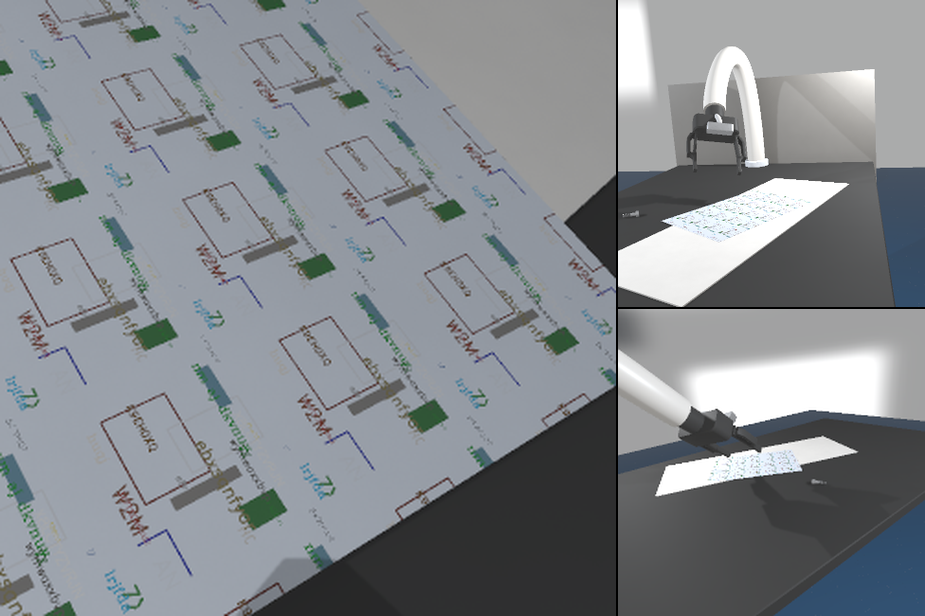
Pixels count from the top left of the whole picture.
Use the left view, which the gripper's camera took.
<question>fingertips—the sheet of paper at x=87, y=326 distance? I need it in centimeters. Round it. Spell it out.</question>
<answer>Eleven centimetres.</answer>
